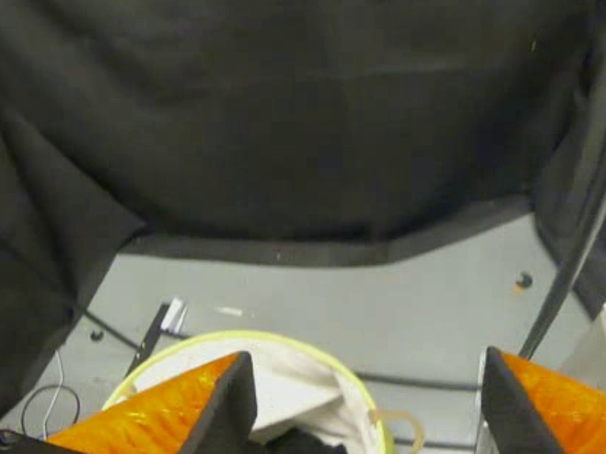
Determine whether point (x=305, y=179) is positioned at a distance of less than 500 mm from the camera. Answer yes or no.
no
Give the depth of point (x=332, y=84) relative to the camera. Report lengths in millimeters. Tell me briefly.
The camera is 900 mm from point (x=332, y=84).
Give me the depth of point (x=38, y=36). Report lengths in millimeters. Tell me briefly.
It's 857 mm away.
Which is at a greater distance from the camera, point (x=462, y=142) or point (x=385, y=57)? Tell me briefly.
Point (x=462, y=142) sits farther back.
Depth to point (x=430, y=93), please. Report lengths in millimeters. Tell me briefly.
Roughly 888 mm from the viewpoint.
